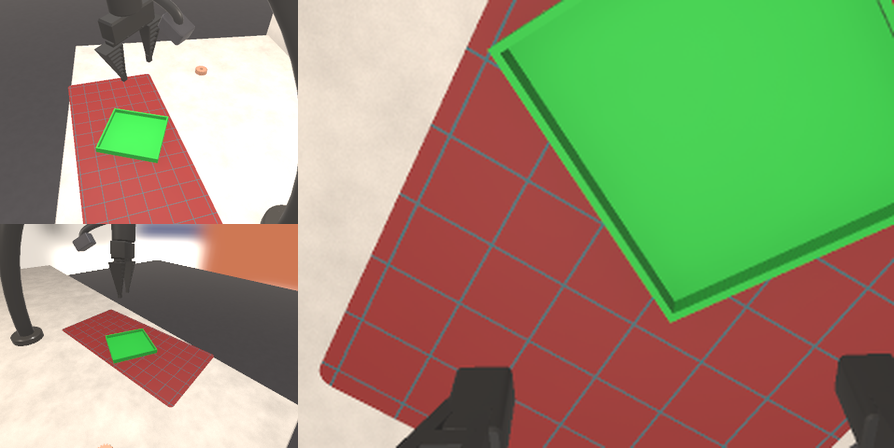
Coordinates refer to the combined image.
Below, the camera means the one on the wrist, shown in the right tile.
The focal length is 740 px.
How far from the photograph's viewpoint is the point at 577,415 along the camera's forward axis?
0.357 m

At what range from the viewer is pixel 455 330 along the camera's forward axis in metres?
0.347

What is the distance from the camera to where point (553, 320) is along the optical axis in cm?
33.5

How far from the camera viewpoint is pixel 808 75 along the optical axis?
10.49 inches

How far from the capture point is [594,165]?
296 mm
